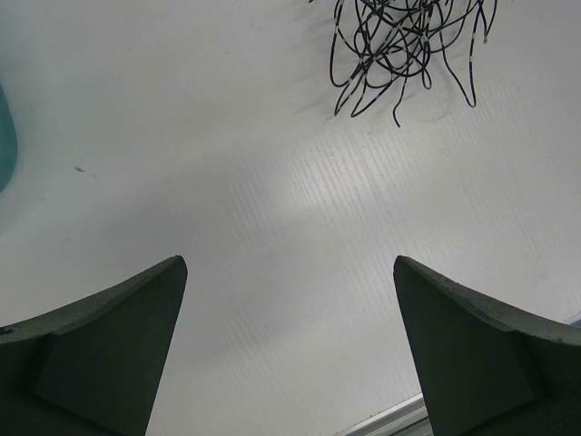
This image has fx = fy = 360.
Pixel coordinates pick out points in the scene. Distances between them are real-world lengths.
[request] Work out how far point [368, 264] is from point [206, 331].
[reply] Approximately 13.5 centimetres.
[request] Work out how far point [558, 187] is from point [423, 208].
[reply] Approximately 11.4 centimetres.
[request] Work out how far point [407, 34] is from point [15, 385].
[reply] Approximately 29.8 centimetres.
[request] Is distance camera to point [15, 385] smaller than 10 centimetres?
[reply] Yes.
